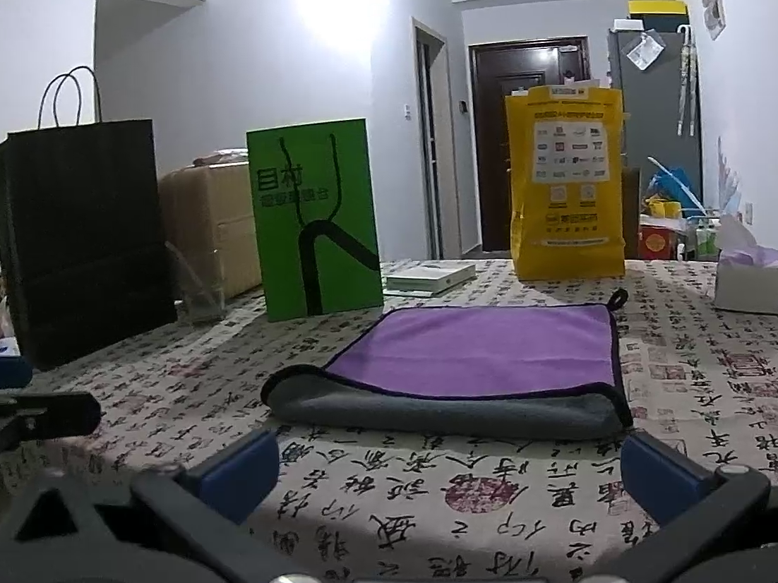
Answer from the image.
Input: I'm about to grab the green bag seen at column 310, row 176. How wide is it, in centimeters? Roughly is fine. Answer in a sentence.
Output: The true width of the green bag seen at column 310, row 176 is 17 centimeters.
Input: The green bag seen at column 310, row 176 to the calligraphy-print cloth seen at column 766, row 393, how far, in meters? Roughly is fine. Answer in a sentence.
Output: The real-world distance between the green bag seen at column 310, row 176 and the calligraphy-print cloth seen at column 766, row 393 is approximately 0.61 meters.
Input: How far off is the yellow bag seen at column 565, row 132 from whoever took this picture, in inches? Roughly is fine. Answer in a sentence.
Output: The camera sees the yellow bag seen at column 565, row 132 at a depth of 29 inches.
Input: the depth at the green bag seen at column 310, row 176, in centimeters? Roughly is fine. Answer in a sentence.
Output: The estimated depth of the green bag seen at column 310, row 176 from the camera is 69 centimeters.
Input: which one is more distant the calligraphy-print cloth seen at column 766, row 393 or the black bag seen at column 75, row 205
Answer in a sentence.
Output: Out of the calligraphy-print cloth seen at column 766, row 393 and the black bag seen at column 75, row 205, the one further from the camera is the black bag.
